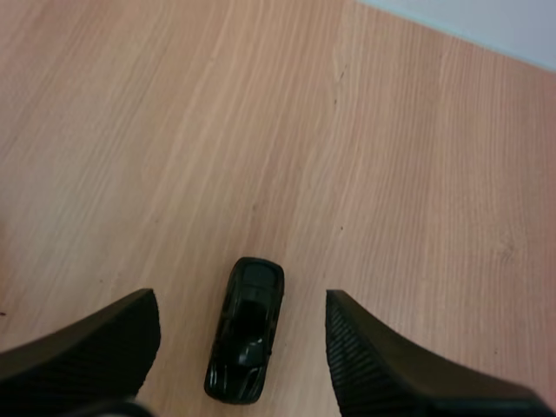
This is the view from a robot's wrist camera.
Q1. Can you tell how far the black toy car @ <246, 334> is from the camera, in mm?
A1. 155mm

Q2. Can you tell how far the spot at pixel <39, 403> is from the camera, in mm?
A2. 64mm

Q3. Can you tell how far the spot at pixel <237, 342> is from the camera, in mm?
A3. 154mm

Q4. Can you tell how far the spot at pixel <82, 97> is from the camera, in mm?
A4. 195mm

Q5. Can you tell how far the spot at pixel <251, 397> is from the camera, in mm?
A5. 154mm

